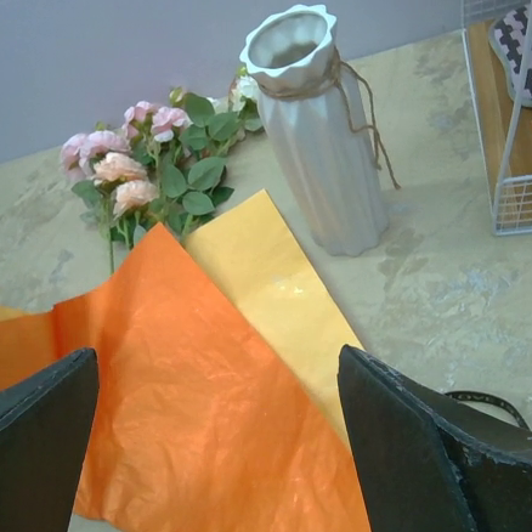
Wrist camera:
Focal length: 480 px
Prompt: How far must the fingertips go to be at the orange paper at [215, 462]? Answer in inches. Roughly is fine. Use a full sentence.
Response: The gap between the jaw tips and the orange paper at [215, 462] is about 13 inches.

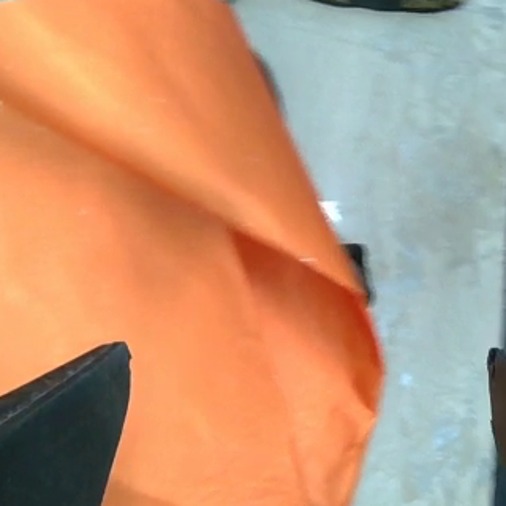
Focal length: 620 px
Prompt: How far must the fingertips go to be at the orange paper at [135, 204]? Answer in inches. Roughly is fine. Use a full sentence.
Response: The gap between the jaw tips and the orange paper at [135, 204] is about 9 inches.

